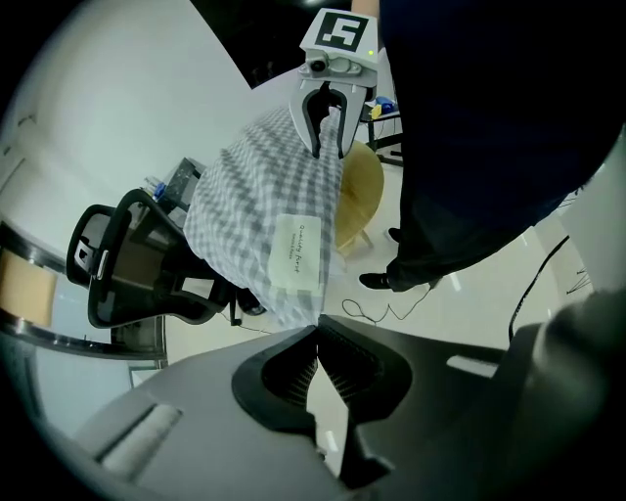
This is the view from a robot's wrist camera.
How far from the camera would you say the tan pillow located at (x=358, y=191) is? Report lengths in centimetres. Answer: 39.1 cm.
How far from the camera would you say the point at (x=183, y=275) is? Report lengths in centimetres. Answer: 51.6 cm.
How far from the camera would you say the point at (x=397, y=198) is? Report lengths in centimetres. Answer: 110.8 cm.
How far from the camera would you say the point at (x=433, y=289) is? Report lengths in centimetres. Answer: 81.4 cm.
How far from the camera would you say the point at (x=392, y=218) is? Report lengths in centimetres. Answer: 106.5 cm.
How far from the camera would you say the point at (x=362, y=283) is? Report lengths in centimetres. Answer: 92.9 cm.
